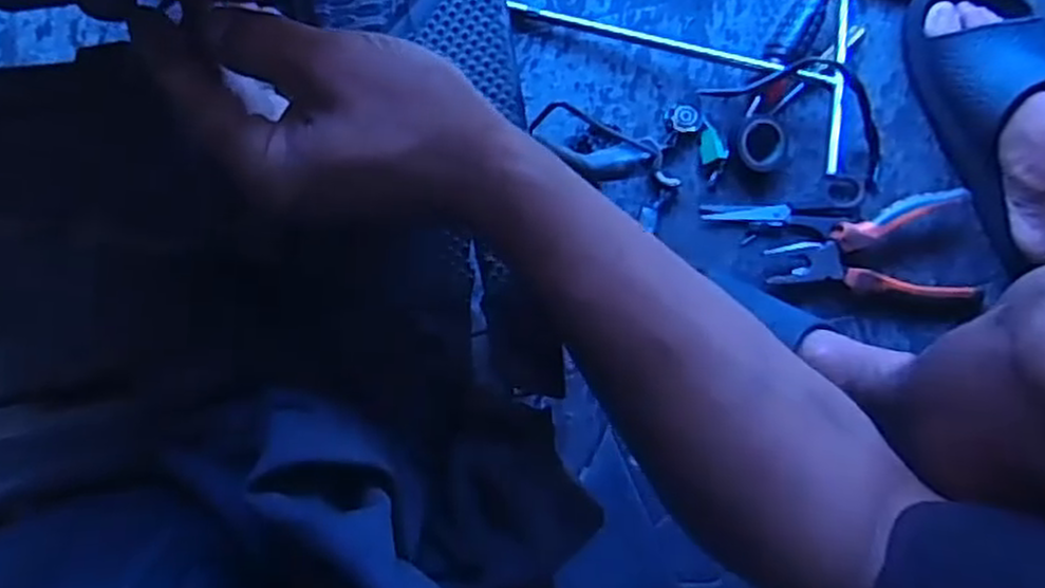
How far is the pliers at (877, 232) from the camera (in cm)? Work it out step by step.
Opposite edges: (765, 251), (983, 291)
True size across the line of sight: about 18.0 cm
Apparent size = sqrt((983 - 765)^2 + (291 - 251)^2) = 222 px
Focal length: about 800 px
Distance = focal length * true size / apparent size = 800 * 18.0 / 222 = 64.9 cm
